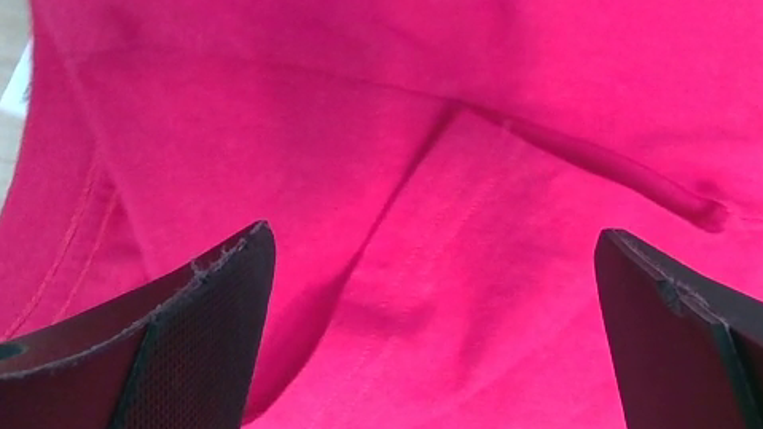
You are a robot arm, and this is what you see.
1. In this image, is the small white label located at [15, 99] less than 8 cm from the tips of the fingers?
No.
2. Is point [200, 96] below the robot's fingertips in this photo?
No.
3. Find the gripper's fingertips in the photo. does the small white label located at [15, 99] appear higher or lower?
Higher.
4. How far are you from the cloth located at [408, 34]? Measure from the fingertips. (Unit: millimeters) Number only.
69
